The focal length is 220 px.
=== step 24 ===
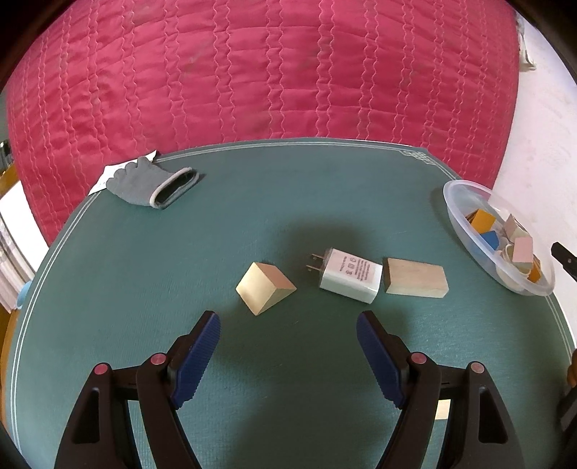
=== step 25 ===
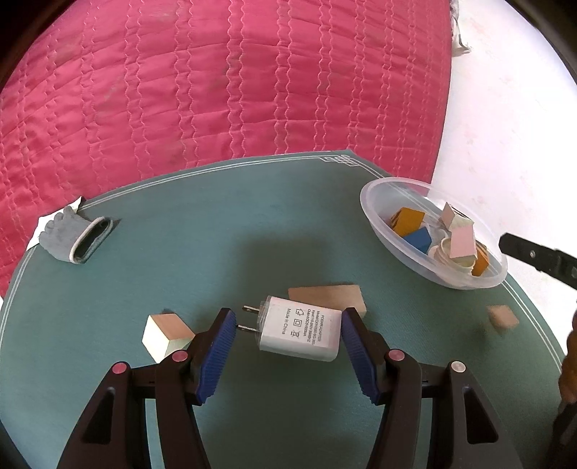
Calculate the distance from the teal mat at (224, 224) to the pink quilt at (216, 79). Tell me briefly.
Roughly 30.6 cm in a straight line.
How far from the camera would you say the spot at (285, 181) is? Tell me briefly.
34.9 cm or so.
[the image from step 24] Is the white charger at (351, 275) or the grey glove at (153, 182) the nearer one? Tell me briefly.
The white charger, it seems.
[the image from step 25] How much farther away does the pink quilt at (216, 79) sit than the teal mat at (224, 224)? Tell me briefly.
About 5.3 cm further away.
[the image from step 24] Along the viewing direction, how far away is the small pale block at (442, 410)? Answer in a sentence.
It's about 9.9 cm away.
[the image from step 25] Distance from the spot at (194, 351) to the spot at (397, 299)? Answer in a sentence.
I'd say 17.5 cm.
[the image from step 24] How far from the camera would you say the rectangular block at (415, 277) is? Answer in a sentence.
Its depth is about 16.3 cm.
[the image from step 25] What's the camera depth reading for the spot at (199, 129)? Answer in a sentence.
The camera is 36.2 cm from the spot at (199, 129).
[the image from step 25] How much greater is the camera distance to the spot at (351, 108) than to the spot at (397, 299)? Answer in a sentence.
The spot at (351, 108) is 26.9 cm farther back.
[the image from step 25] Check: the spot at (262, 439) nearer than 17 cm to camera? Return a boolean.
true
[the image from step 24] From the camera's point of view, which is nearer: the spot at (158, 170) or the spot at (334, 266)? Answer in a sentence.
Pretty sure it's the spot at (334, 266).
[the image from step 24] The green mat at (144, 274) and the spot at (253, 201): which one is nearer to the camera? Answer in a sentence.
That's the green mat at (144, 274).
